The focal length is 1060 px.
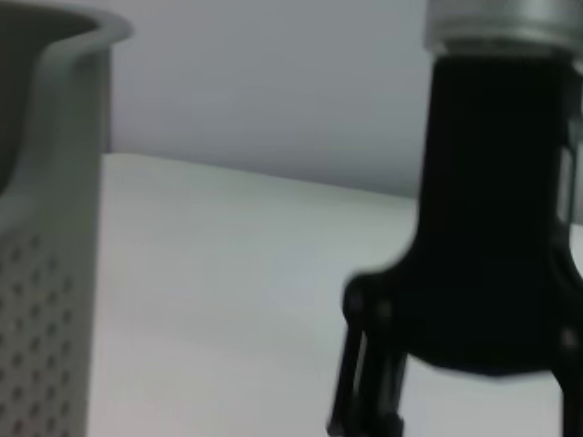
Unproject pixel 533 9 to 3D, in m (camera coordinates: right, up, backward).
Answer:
(0.060, 0.052, -0.257)

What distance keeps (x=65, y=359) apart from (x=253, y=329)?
24.7 cm

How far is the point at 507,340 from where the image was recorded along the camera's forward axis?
0.881ft

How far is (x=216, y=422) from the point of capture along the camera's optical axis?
480 mm

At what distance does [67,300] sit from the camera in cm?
32.0

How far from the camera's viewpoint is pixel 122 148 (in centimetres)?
87.6

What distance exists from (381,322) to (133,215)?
464 mm

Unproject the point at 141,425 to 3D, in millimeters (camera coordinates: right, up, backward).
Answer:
(-64, -90, -473)

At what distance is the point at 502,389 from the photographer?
523 millimetres

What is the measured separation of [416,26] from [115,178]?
25.2 cm

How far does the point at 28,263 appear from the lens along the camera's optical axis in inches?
11.44

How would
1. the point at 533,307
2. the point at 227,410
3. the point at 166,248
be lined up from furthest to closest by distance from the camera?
the point at 166,248, the point at 227,410, the point at 533,307

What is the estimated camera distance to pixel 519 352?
0.268 metres

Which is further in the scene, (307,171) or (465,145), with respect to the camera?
(307,171)

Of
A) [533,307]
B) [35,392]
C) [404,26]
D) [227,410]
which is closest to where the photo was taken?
[533,307]

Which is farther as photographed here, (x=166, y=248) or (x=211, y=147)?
(x=211, y=147)

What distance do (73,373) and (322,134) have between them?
517 millimetres

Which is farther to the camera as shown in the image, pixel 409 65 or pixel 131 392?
pixel 409 65

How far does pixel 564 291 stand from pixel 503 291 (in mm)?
15

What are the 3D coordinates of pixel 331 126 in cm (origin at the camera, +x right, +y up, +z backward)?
(3.1, 7.2, -82.8)

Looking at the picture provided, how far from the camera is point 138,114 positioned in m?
0.864

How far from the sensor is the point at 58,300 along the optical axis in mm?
314

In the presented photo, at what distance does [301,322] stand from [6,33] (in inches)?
10.65
